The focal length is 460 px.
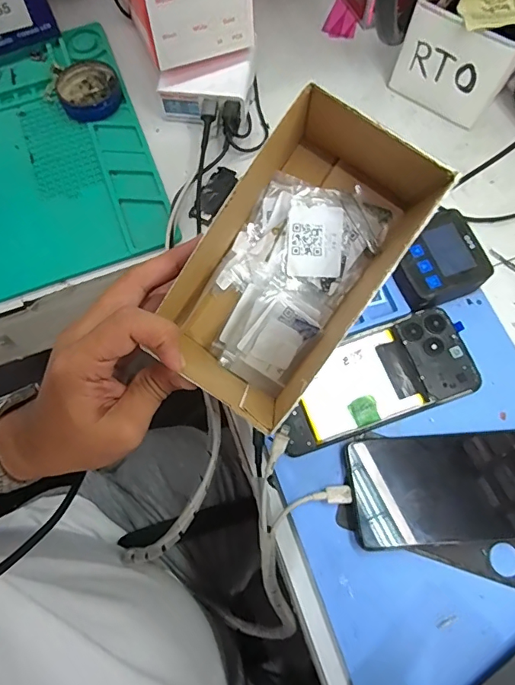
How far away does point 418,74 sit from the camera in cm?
45.6

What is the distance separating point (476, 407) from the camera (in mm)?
378

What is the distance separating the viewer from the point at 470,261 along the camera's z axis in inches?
15.17

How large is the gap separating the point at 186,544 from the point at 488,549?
0.923ft

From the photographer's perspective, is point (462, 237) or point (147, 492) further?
point (147, 492)

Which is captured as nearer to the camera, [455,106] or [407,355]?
[407,355]

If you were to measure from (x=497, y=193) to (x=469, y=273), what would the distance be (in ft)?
0.401

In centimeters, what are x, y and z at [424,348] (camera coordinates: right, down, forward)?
(13.4, 0.5, 38.2)

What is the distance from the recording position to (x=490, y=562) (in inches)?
13.57

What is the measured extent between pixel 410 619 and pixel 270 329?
0.220 m

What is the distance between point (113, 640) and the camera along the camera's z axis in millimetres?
314

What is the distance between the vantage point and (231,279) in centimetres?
34.2

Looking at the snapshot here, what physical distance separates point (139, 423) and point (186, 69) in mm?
340

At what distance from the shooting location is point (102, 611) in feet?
1.088

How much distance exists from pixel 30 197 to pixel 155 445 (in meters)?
0.306

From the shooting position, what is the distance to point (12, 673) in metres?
0.235

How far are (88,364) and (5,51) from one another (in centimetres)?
42.3

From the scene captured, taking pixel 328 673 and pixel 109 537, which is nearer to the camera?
pixel 328 673

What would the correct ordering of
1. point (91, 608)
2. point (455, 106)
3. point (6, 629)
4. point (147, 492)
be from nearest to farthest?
point (6, 629) → point (91, 608) → point (455, 106) → point (147, 492)

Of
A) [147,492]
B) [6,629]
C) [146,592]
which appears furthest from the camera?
[147,492]

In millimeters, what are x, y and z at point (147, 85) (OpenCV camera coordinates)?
(-117, -273, 478)

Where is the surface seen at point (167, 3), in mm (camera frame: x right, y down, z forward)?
(-75, -283, 373)

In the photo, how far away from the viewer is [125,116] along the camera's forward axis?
18.07 inches
